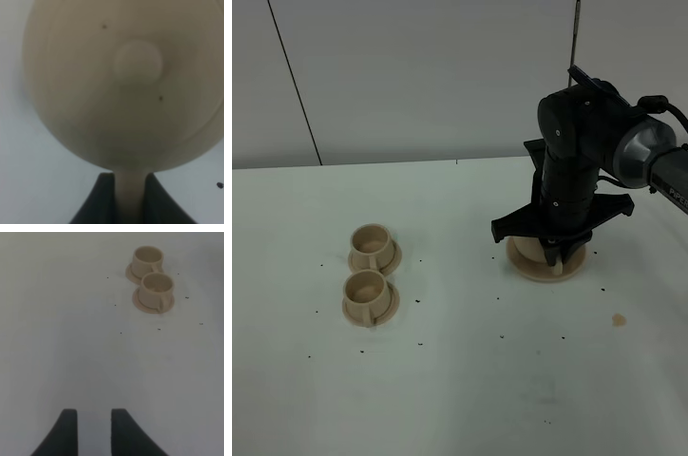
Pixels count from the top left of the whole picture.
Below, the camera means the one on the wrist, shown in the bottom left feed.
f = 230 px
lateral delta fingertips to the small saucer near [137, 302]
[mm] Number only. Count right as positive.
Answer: 87
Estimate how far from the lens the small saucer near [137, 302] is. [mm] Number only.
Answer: 391
